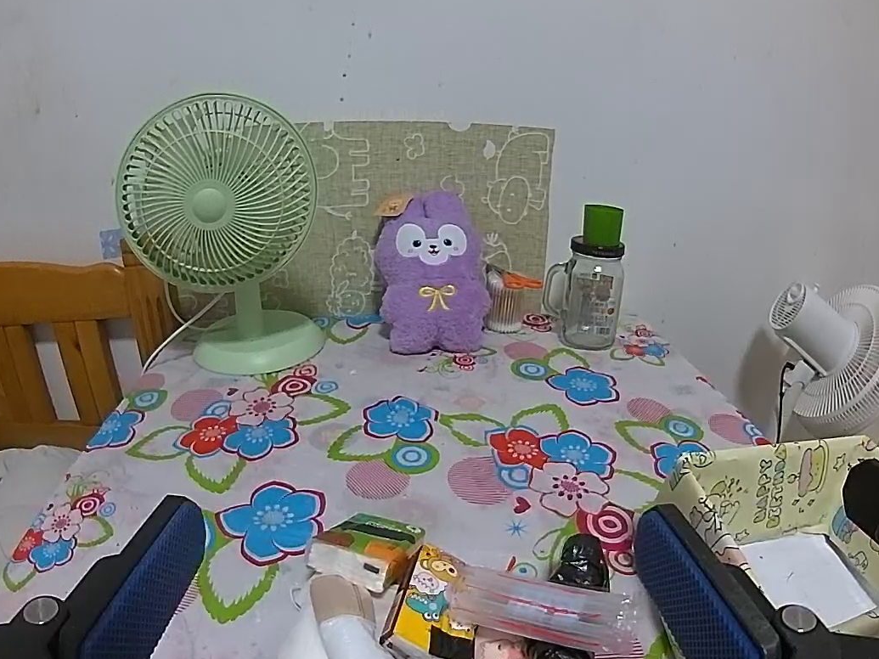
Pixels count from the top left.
Operator: From which side should air be blown at the green desk fan to move it away from the photo's middle, right or left?
Robot: right
Operator: If the image is cropped to the columns between its right edge and the purple plush's center, is the green desk fan's center inside the crop?
Robot: no
